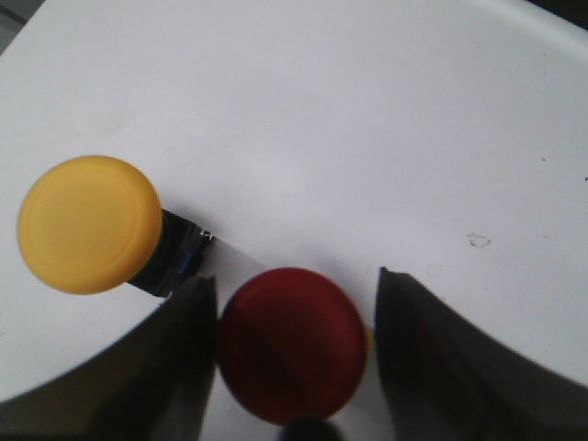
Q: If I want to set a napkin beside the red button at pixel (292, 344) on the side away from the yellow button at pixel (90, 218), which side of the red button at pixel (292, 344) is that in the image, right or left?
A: Right
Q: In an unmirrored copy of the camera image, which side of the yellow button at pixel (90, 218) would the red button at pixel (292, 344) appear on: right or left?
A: Right
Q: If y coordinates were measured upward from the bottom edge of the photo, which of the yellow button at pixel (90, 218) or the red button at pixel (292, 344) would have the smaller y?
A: The red button
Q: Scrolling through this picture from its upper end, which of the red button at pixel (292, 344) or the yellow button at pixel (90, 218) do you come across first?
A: The yellow button
